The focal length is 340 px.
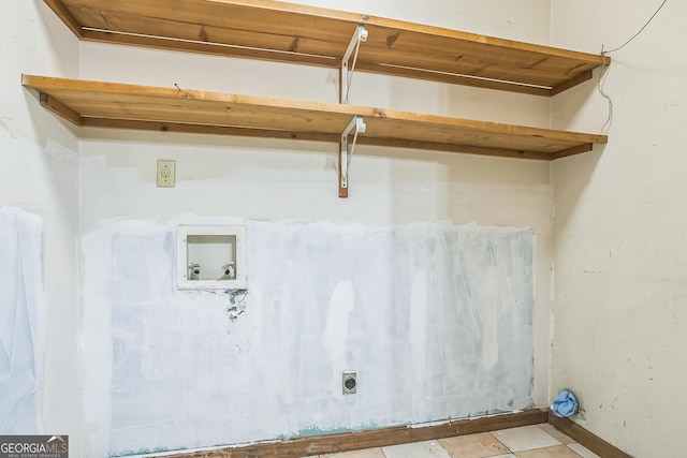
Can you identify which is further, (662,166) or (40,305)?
(662,166)

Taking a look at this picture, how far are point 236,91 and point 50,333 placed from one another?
1.14 m

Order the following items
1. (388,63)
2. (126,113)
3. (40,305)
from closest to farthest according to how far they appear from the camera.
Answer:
(40,305) < (126,113) < (388,63)

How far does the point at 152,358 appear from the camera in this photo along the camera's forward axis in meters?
1.42

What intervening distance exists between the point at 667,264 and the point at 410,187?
3.45ft

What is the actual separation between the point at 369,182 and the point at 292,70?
0.62 meters

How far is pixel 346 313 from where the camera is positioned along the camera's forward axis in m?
1.60

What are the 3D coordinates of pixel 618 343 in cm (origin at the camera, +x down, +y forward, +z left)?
(50, 148, -121)

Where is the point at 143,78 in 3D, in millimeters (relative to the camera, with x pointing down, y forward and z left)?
(-622, 1397, 829)

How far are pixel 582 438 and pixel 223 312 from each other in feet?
5.88

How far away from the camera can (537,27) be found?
1813 mm

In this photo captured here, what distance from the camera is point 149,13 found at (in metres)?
1.25

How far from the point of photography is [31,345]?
106 cm

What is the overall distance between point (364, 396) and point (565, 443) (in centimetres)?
100

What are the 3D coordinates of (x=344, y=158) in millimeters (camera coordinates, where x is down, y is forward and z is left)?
(-327, 1558, -2)

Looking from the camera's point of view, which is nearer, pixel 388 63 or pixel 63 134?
pixel 63 134

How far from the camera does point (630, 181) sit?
1.44 m

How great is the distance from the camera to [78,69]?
1.34 m

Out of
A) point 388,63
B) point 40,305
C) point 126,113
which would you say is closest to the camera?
point 40,305

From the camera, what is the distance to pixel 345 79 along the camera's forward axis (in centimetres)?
155

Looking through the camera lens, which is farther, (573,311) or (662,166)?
(573,311)

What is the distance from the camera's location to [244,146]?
4.90 ft

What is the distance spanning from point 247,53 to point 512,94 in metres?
1.37
